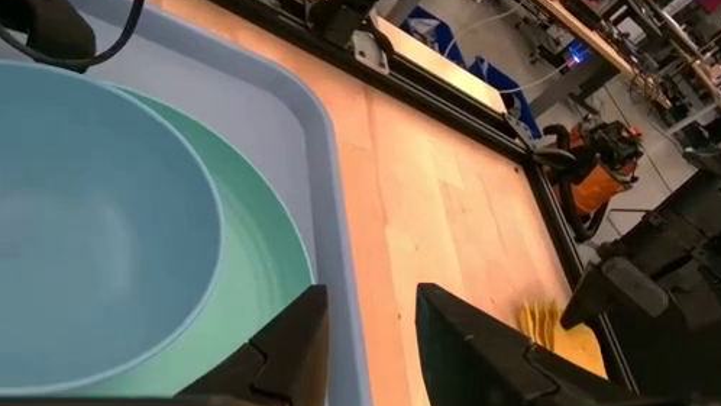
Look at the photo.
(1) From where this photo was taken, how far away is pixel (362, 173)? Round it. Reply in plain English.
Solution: The camera is separated from pixel (362, 173) by 47 cm.
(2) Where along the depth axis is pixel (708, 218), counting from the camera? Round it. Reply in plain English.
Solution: Pixel (708, 218) has a depth from the camera of 45 cm.
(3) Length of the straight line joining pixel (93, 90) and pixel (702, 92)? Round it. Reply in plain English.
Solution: The 3D distance between pixel (93, 90) and pixel (702, 92) comes to 575 cm.
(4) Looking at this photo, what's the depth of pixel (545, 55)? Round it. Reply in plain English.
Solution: From the viewpoint of this photo, pixel (545, 55) is 417 cm away.
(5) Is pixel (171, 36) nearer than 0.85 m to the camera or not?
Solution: yep
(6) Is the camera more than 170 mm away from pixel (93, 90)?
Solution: yep
